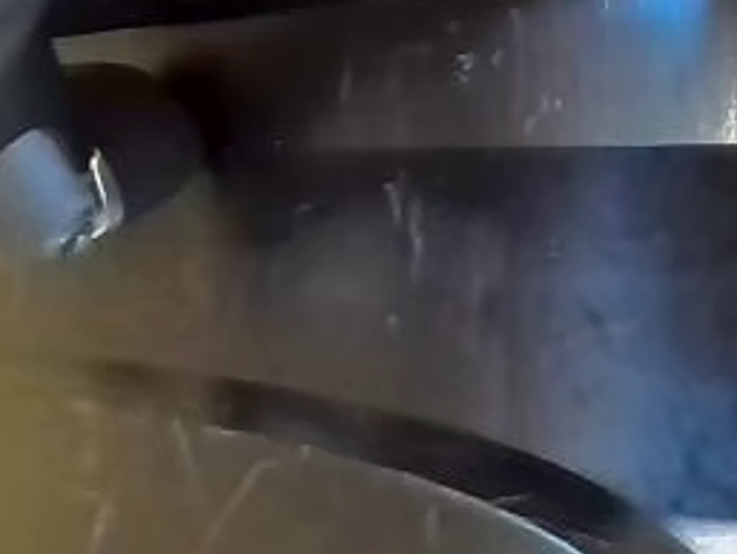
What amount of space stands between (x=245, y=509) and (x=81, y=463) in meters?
0.026

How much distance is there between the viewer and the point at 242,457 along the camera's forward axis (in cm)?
11.7

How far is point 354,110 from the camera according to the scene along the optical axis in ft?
0.385

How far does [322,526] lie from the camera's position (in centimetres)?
11.2

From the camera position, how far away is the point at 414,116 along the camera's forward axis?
11.4 centimetres

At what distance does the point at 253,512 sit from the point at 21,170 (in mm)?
51

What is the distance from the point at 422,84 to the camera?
0.114 m

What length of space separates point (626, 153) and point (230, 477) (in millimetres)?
63

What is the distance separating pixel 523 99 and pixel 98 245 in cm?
6.4

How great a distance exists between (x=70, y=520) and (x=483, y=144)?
7.5 centimetres

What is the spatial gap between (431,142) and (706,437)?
0.046m

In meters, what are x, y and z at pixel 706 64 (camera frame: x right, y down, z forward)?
(0.038, -0.024, 0.102)

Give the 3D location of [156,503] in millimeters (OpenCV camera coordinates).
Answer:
(-28, 29, 121)

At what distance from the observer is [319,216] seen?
0.385 feet

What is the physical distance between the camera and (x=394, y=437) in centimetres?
11.0

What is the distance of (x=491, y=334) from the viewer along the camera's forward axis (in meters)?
0.108

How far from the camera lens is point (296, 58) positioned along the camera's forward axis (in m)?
0.121

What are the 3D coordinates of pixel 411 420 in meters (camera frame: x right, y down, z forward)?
(0.005, 0.017, 0.110)
